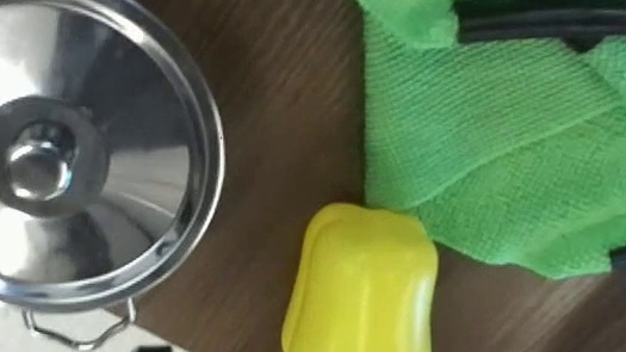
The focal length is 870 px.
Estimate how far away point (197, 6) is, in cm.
24.2
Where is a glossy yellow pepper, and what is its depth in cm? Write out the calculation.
Pixel: (360, 307)
Opposite edges: (288, 306), (431, 317)
Apparent size = sqrt((431 - 288)^2 + (317 - 306)^2) = 143 px
Actual size ≈ 4.4 cm
Distance from the camera = focal length * actual size / apparent size = 870 * 4.4 / 143 = 26.8 cm
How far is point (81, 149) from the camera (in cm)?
23.0
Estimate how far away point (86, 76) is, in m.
0.22
